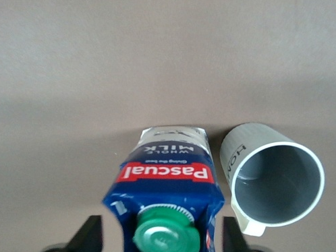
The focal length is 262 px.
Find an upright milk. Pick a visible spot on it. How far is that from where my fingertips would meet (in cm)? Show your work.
Where the fingertips would meet: pixel (161, 236), depth ≈ 16.4 cm
Upright milk: pixel (166, 202), depth ≈ 13.5 cm
Forward = object depth − fingertip depth = 13.5 − 16.4 = -2.9 cm
Right of the fingertips ≈ 0.4 cm
Down from the fingertips ≈ -2.9 cm
Straight-line distance = √(forward² + right² + down²) = √((-2.9)² + 0.4² + (-2.9)²) = 4.1 cm
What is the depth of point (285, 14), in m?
0.281
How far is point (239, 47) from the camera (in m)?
0.290
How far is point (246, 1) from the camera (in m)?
0.278
